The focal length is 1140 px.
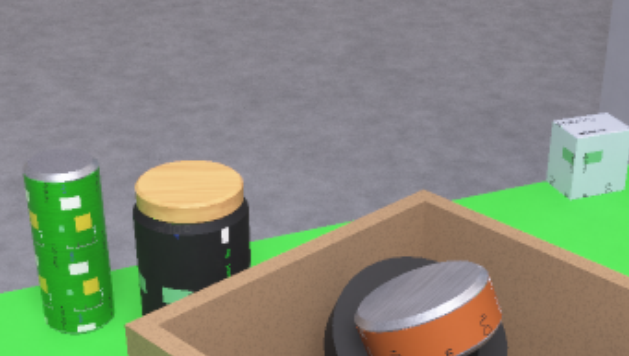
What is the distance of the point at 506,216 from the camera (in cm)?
104.5

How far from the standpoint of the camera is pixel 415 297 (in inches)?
26.05

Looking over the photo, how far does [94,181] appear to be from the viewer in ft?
2.724

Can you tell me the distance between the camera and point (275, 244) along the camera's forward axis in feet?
3.276

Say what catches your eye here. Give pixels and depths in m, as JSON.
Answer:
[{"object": "can", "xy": [428, 318], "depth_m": 0.633}]

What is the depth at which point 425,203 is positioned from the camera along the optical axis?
0.807 m

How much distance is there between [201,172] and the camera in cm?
78.2

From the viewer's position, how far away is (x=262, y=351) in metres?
0.733
